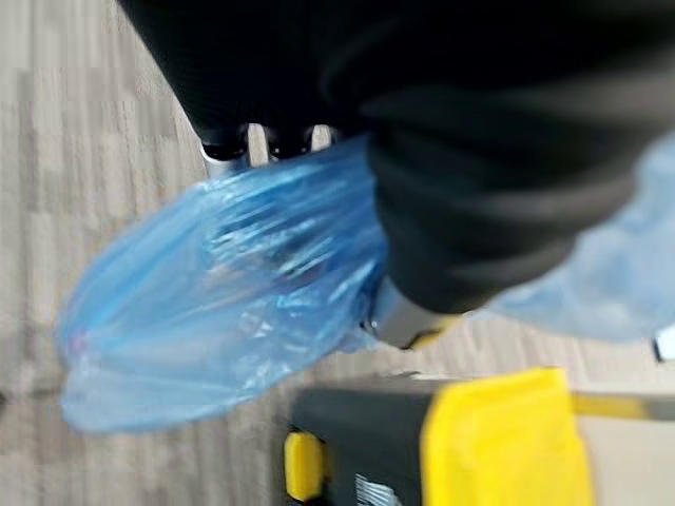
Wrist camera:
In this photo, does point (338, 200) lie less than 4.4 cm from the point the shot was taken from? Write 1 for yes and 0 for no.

0

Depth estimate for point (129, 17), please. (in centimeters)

6.0 cm

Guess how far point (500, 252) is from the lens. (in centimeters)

6.4 cm

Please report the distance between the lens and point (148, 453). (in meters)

0.497 m

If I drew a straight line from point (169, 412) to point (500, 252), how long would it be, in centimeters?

11.4 cm

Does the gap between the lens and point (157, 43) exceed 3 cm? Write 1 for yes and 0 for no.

1

